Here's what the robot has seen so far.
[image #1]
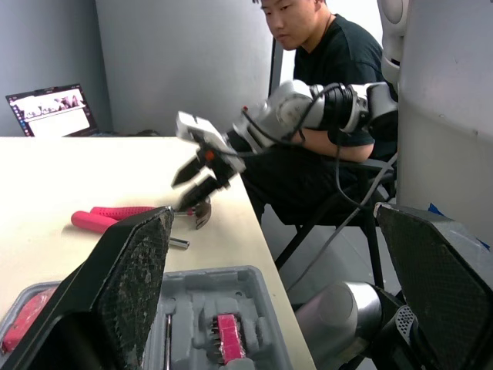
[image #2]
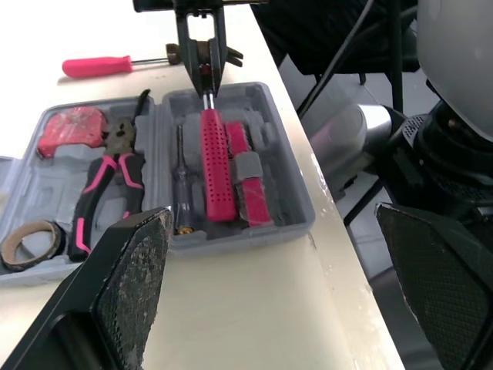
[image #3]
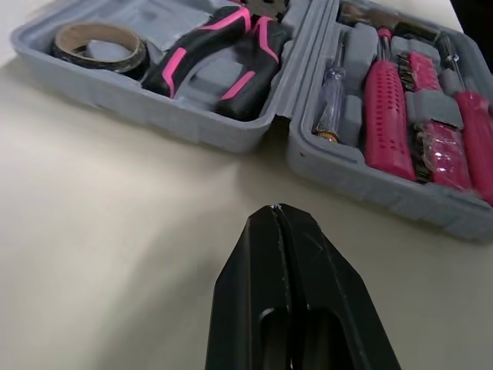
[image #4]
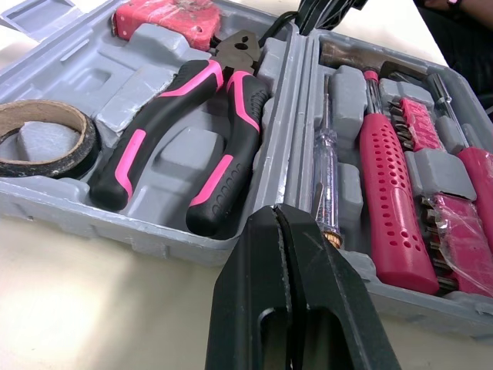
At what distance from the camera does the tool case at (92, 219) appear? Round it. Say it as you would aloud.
Nine centimetres

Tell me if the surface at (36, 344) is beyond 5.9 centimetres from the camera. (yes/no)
Yes

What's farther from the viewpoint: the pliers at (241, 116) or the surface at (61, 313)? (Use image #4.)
The pliers at (241, 116)

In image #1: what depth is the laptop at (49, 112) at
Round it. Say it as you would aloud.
Ninety-nine centimetres

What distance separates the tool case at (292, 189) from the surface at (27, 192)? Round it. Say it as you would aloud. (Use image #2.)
Twenty-two centimetres

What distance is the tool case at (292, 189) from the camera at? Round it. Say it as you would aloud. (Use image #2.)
Twenty-five centimetres

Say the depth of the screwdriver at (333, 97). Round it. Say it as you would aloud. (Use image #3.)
Fifteen centimetres

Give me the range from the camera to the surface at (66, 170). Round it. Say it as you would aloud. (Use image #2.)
Twenty-six centimetres

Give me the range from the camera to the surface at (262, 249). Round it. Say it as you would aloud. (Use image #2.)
Twenty-three centimetres

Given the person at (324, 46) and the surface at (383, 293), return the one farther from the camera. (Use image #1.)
The person at (324, 46)

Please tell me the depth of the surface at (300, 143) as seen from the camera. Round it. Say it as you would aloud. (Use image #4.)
Thirteen centimetres

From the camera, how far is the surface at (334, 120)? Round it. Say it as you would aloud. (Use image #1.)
Forty-one centimetres

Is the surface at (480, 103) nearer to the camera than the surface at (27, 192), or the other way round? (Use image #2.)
The surface at (480, 103)

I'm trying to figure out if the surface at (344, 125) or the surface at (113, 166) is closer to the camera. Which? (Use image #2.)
The surface at (113, 166)

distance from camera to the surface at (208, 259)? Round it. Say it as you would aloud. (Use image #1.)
Thirty-seven centimetres

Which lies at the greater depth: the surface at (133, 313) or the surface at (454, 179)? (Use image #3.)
The surface at (454, 179)

